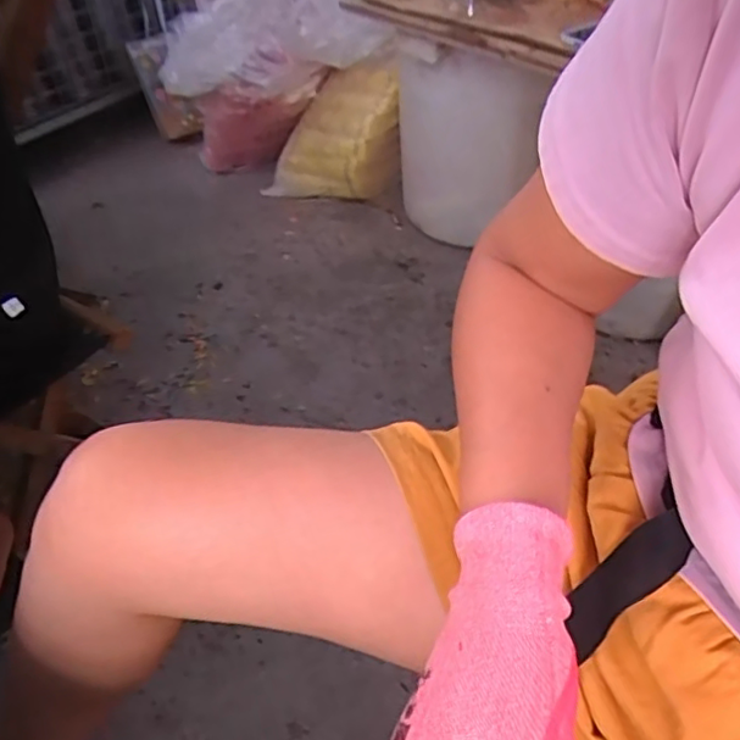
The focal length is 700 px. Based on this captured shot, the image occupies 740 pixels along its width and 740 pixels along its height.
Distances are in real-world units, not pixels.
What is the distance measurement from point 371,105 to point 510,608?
1272mm

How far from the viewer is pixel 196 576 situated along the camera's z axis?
1.295ft

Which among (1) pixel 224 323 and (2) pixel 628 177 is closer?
(2) pixel 628 177

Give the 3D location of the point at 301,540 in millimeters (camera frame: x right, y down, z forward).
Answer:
(-39, 98, 399)

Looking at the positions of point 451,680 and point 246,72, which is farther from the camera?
point 246,72

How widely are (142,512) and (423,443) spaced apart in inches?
6.90

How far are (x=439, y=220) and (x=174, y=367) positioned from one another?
0.55 metres

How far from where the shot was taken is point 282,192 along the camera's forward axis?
4.967ft

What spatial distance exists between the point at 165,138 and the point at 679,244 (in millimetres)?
1641

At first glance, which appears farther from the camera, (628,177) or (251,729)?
(251,729)

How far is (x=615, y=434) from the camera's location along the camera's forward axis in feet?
1.38

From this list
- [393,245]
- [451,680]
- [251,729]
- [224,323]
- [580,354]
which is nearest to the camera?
[451,680]

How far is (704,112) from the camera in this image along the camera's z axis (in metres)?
0.22

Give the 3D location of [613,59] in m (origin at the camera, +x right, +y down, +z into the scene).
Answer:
(0.090, -0.115, 0.257)

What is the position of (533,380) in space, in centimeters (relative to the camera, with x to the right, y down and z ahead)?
(7.8, 0.5, 33.4)

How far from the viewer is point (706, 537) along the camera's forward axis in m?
0.31

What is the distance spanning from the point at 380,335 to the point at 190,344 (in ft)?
1.15

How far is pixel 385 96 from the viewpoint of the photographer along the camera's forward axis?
1357 millimetres

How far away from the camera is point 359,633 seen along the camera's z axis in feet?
1.37

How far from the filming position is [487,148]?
1.22 metres

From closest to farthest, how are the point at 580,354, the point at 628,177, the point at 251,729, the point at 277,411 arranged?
the point at 628,177, the point at 580,354, the point at 251,729, the point at 277,411

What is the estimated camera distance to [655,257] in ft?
0.95

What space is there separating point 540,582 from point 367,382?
96.7 cm
